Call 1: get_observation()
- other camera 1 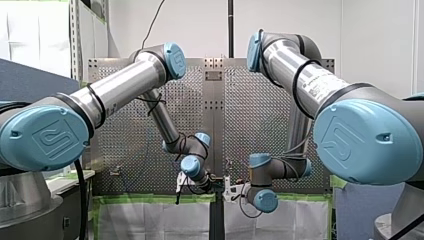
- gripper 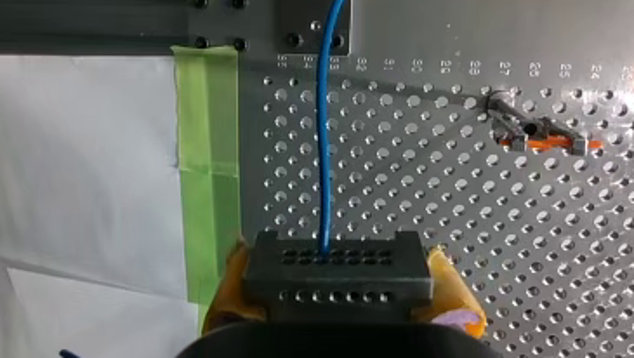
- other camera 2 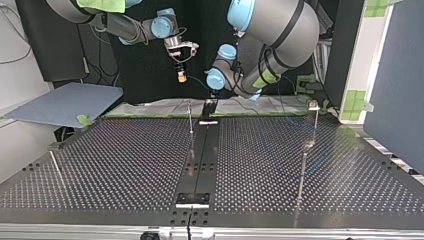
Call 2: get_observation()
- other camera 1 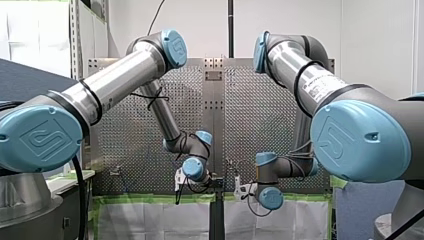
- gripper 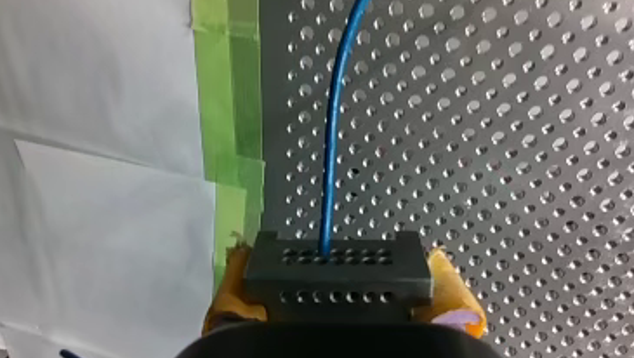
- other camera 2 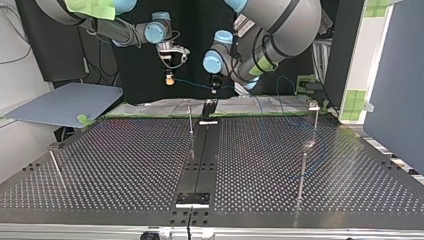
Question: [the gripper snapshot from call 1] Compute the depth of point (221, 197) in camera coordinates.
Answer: 430 mm

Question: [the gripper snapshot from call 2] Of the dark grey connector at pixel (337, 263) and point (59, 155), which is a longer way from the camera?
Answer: point (59, 155)

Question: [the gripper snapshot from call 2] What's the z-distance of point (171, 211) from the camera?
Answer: 457 mm

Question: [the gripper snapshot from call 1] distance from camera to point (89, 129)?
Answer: 440 mm

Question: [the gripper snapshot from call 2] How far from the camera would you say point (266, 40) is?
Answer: 378 mm

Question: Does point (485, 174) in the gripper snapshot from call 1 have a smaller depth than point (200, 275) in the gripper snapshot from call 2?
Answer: yes

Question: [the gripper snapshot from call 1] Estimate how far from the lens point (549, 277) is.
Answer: 397 mm

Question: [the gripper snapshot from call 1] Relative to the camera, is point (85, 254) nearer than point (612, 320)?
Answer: no

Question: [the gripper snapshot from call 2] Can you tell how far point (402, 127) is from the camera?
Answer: 377 mm

